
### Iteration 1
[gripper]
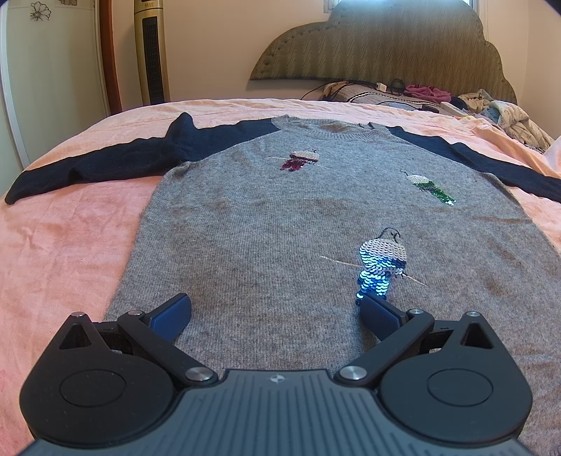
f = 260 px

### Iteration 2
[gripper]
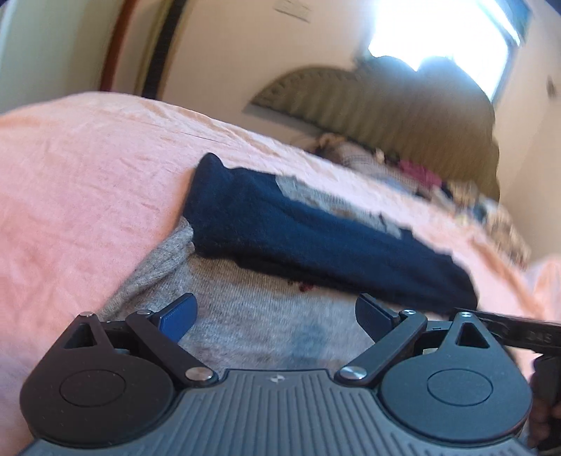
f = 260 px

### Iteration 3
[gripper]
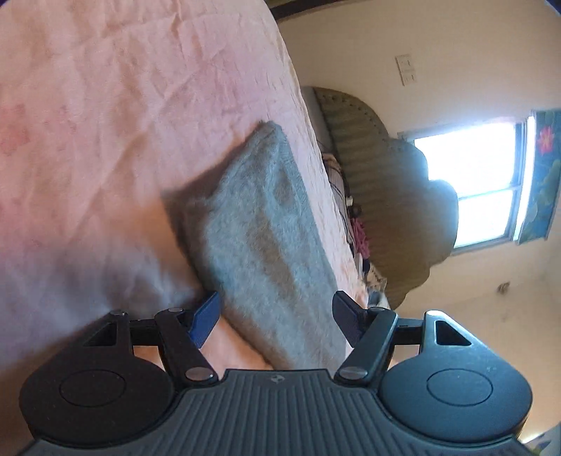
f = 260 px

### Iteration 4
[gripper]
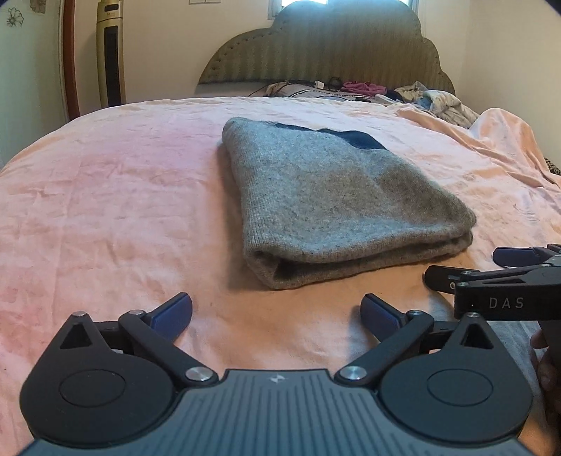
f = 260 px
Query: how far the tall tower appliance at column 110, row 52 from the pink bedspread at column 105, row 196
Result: Straight line: 109.0 cm.
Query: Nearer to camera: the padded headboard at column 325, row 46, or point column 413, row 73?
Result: Should be the padded headboard at column 325, row 46.
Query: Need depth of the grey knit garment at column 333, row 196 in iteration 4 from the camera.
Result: That's 20.3 cm.
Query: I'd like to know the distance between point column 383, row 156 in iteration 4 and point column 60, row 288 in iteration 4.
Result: Just about 30.9 cm.
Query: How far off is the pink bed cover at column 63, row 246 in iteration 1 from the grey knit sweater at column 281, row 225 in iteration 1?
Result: Looks like 19.4 cm.
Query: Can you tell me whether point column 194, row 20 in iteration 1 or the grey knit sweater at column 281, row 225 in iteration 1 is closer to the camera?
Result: The grey knit sweater at column 281, row 225 in iteration 1, I think.
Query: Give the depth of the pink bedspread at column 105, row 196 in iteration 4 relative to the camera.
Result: Maybe 22.4 cm.
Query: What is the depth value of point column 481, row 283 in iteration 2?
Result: Its depth is about 35.9 cm.
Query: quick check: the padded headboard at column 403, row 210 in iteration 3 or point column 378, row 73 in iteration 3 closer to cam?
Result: Point column 378, row 73 in iteration 3, it seems.
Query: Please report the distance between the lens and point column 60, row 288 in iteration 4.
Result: Looks like 13.1 cm.
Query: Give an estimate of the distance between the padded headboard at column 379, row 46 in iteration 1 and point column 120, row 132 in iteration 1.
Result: approx 131.1 cm
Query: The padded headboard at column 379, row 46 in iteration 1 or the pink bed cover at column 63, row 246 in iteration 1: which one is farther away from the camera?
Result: The padded headboard, it's more distant.
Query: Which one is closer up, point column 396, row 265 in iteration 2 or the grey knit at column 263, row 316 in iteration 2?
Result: The grey knit at column 263, row 316 in iteration 2, it seems.
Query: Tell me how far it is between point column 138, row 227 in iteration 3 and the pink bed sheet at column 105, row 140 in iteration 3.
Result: I get 4.4 cm.
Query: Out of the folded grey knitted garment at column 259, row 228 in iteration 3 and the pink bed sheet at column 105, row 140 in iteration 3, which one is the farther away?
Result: The folded grey knitted garment lies farther out.
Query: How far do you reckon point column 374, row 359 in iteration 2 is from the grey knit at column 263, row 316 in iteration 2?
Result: 10.0 cm
